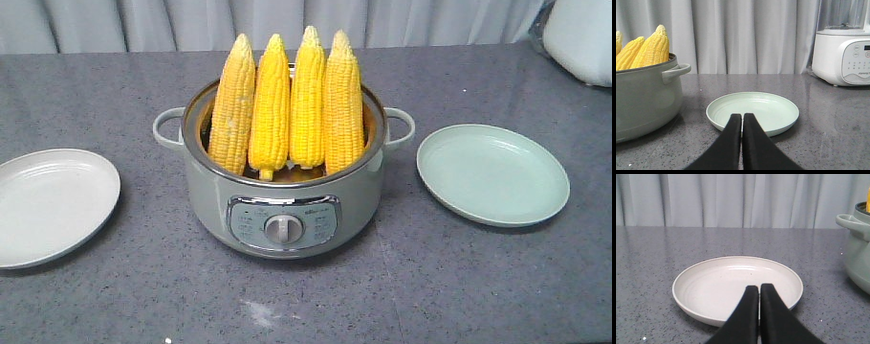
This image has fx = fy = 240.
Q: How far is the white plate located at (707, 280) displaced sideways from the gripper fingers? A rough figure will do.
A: From here, 80 mm left.
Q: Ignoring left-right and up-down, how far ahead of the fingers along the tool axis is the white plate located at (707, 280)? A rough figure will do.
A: Roughly 251 mm.
